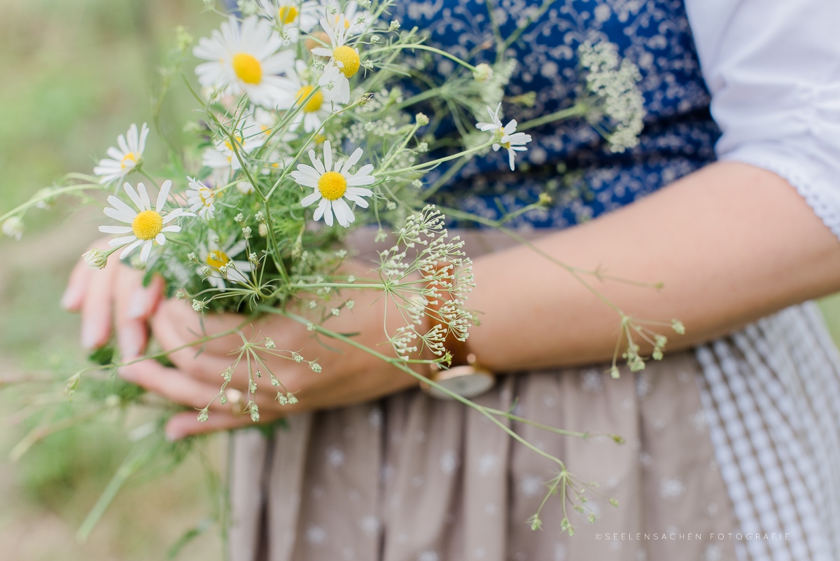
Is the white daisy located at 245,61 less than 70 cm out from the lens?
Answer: yes
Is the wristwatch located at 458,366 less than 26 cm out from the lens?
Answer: no
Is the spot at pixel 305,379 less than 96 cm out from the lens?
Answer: yes
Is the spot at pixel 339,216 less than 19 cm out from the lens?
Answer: no
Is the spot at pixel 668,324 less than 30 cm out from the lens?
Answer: no
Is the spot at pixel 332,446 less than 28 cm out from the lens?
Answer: no
